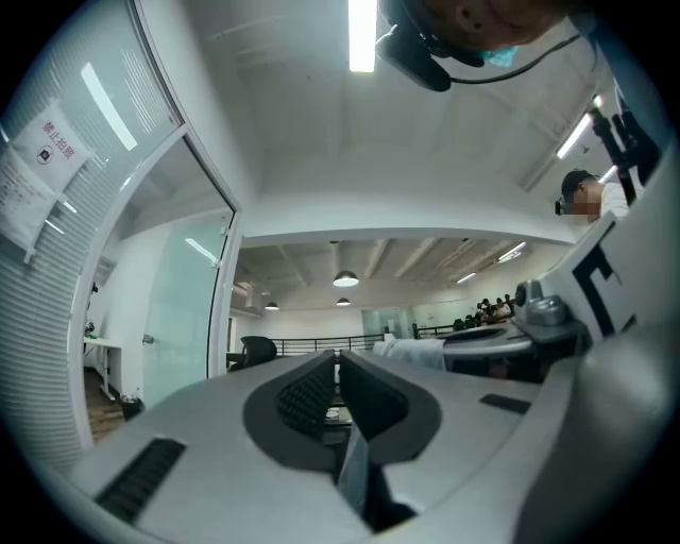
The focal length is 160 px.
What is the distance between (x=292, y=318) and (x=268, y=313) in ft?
3.63

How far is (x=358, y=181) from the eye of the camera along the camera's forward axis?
185.3 cm

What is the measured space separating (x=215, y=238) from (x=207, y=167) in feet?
2.09

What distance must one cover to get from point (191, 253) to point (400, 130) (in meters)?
3.08

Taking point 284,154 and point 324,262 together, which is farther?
point 324,262

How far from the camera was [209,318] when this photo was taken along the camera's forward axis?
102.7 cm

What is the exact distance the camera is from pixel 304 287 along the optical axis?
6.59 metres

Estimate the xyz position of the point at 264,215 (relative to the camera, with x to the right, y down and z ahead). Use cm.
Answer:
(-85.4, -64.3, 165.6)

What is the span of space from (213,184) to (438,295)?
772.3cm

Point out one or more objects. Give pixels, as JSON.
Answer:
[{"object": "cloth", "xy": [354, 468]}]

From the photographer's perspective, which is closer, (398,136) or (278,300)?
(398,136)

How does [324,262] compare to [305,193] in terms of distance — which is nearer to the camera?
[305,193]

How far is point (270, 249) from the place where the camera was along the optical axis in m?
4.20

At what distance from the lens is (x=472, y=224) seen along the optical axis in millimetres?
1590

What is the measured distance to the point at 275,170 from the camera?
1969 mm

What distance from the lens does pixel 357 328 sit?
6106 millimetres

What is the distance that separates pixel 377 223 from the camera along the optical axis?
1581mm

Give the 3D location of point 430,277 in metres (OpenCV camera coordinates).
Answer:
(3.993, 0.259, 6.481)
